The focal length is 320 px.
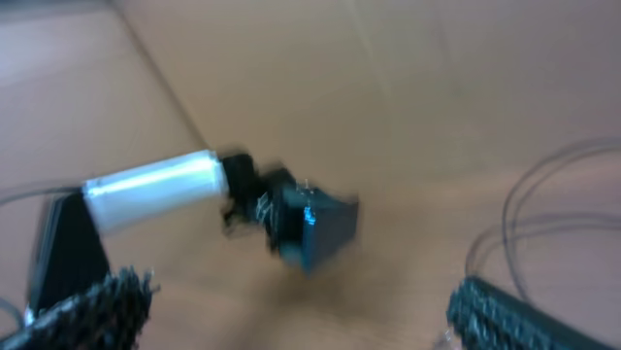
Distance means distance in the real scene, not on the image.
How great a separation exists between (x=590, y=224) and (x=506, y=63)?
28.0 cm

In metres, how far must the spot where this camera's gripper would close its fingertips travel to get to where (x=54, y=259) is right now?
0.34

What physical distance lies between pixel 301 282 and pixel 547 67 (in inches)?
22.91

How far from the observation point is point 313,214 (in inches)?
14.81

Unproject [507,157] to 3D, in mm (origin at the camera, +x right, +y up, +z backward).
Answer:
(392, 33, -611)

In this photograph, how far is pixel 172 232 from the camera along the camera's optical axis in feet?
3.45

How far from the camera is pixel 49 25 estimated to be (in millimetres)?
831

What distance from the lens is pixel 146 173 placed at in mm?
411

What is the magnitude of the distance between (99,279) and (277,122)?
608mm

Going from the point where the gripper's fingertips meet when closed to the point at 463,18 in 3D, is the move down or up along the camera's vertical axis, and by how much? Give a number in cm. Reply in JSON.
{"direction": "up", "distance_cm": 29.3}

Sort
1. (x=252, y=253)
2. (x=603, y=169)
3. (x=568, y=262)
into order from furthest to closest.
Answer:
(x=252, y=253) → (x=603, y=169) → (x=568, y=262)

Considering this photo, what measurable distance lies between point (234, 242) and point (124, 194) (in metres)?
0.59

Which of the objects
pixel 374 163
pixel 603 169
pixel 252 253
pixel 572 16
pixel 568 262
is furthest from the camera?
pixel 252 253

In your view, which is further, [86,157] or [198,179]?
[86,157]

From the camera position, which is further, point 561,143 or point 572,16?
point 561,143

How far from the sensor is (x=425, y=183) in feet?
2.41

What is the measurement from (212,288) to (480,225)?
63.3 centimetres

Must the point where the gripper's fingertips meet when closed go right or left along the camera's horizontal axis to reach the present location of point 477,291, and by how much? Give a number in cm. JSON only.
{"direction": "right", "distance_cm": 4.7}

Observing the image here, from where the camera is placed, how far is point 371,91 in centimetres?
68.0

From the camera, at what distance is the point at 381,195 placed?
0.78 metres

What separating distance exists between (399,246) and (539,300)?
9.36 inches

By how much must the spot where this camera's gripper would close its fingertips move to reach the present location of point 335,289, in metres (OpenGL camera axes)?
(0.052, -0.182, -0.497)

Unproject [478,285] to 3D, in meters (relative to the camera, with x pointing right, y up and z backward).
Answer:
(0.047, -0.031, -0.086)

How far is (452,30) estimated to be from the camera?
540mm

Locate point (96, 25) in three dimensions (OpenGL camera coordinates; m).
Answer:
(-0.618, 0.433, -0.913)

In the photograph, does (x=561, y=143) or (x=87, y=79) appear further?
(x=87, y=79)

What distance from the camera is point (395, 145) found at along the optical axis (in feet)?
2.38
